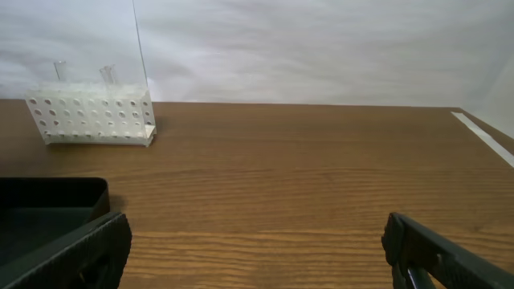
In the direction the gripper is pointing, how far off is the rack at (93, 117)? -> approx. 32.4 cm
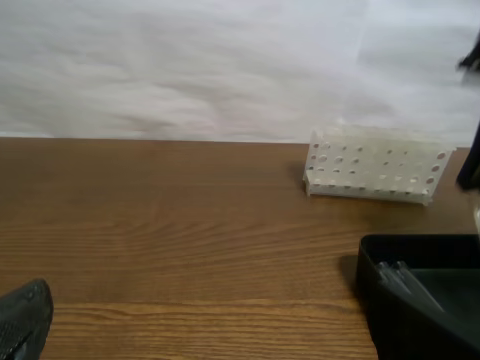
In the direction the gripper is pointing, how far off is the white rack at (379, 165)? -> approx. 36.5 cm
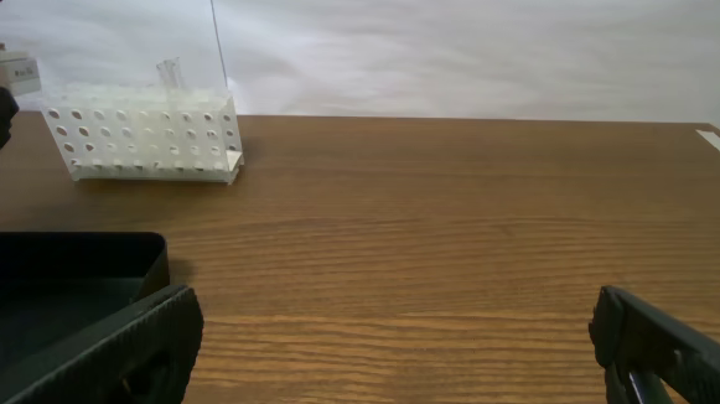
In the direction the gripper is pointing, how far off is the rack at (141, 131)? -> approx. 32.4 cm
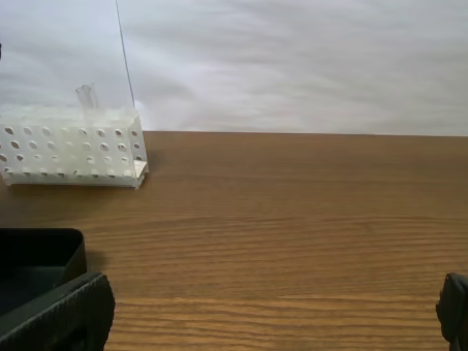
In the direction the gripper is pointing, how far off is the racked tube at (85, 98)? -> approx. 35.0 cm
